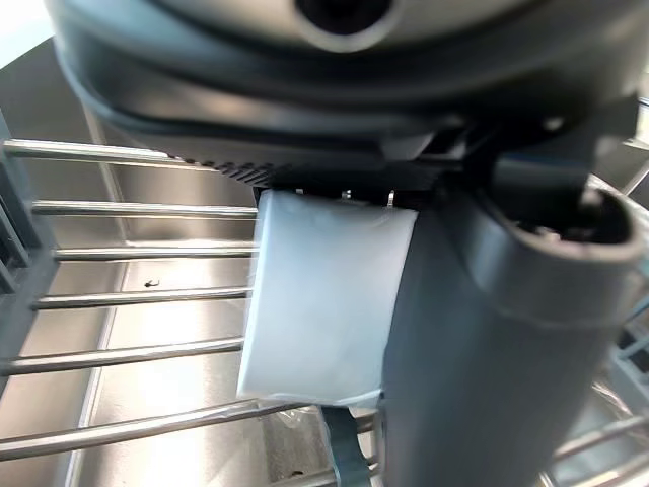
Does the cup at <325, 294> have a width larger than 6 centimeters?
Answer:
no
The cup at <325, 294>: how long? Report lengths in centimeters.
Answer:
about 5.3 centimeters
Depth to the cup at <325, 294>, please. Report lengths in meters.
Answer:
about 0.073 meters
